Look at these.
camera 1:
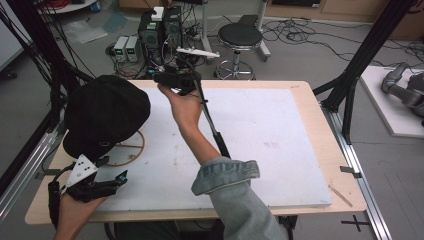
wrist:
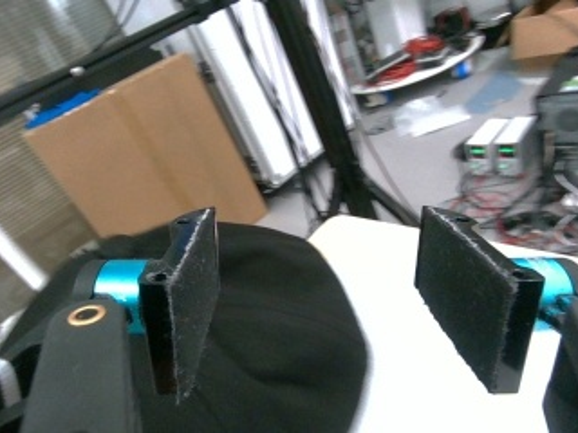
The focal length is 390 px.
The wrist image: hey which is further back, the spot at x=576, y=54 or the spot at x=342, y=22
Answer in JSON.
{"estimate": "spot at x=342, y=22"}
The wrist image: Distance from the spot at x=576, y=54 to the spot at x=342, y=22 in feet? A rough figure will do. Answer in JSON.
{"estimate_ft": 5}
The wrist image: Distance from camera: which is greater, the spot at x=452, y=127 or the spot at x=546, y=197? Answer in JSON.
{"estimate": "spot at x=452, y=127"}
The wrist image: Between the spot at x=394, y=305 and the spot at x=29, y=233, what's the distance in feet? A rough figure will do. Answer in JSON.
{"estimate_ft": 8}
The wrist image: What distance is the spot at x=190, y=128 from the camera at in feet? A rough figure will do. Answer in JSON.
{"estimate_ft": 6}
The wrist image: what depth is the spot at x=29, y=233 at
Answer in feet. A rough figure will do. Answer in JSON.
{"estimate_ft": 7}
